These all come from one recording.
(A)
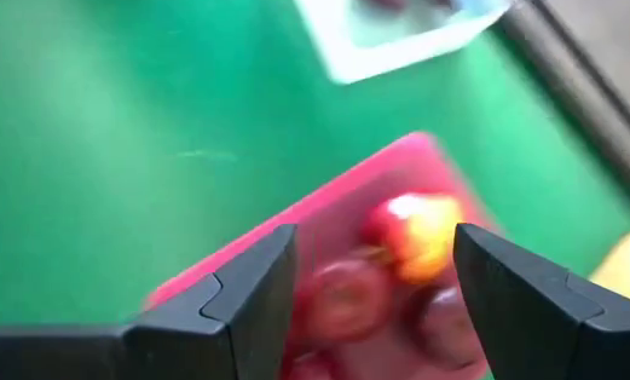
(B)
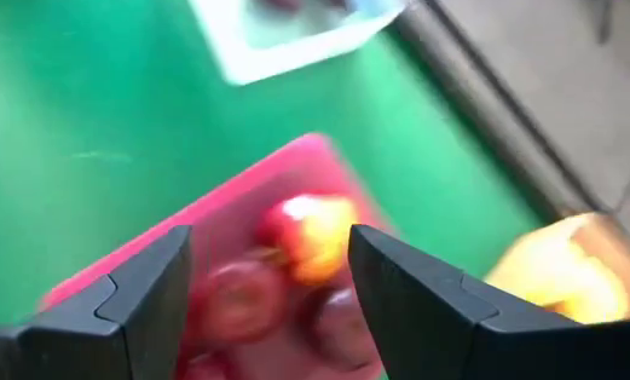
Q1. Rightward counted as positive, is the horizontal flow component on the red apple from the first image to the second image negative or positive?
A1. negative

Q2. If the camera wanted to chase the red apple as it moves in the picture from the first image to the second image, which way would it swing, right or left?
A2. left

